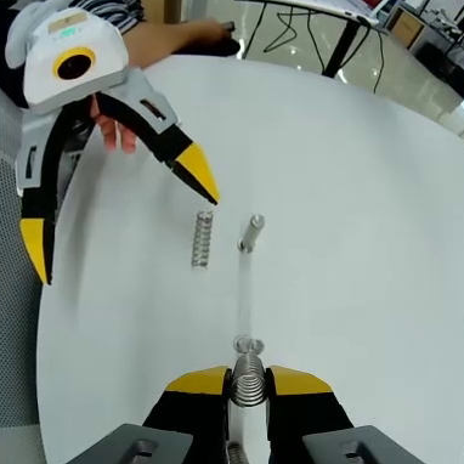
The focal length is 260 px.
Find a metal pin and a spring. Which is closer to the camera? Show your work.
Metal pin: at (255, 227), depth ≈ 19.6 cm
Spring: at (203, 224), depth ≈ 25.0 cm
Depths: 19.6 < 25.0
Closer to the camera: metal pin
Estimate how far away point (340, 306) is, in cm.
24.6
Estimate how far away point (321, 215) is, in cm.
27.8
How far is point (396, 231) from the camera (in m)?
0.291
